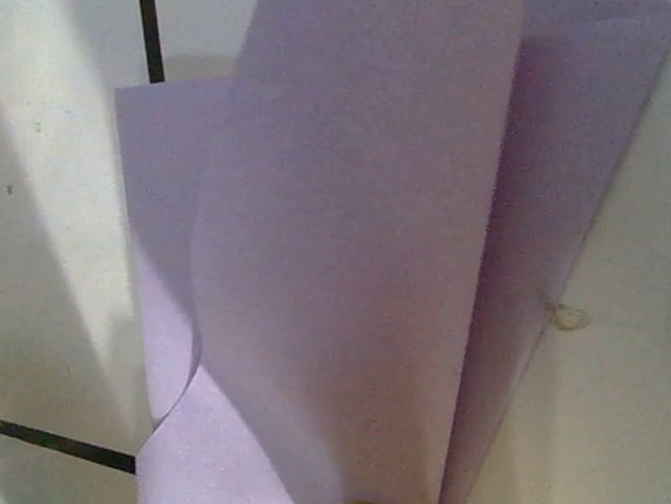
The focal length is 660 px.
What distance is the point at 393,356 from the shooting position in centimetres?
7.9

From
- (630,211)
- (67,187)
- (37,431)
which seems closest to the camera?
(630,211)

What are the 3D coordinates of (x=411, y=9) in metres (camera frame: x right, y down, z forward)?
(0.008, -0.024, 0.068)

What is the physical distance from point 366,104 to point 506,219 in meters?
0.02

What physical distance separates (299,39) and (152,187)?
1.72 inches

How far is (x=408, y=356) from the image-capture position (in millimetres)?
78

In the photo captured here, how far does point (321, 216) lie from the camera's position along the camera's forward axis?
8.1 centimetres

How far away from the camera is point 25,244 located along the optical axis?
0.14 metres

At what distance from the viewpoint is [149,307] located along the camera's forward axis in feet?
0.37

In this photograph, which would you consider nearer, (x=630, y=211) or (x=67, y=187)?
(x=630, y=211)

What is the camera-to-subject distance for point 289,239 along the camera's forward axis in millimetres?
86

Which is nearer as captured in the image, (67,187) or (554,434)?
(554,434)

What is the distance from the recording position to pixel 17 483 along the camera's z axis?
16.1cm

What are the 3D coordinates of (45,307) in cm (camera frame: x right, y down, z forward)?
(-6.2, 1.2, 13.9)

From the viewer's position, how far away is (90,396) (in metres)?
0.13

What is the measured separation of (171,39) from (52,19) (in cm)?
3.5

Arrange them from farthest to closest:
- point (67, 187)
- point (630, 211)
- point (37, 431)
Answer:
point (37, 431) → point (67, 187) → point (630, 211)

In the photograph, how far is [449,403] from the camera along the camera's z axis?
0.251 ft

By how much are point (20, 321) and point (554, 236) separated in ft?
0.41

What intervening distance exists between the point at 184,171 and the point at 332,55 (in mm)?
38

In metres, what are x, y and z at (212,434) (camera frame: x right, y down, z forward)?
(-0.020, 0.030, 0.105)

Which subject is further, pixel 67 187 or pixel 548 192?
pixel 67 187

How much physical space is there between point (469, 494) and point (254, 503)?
0.04 m
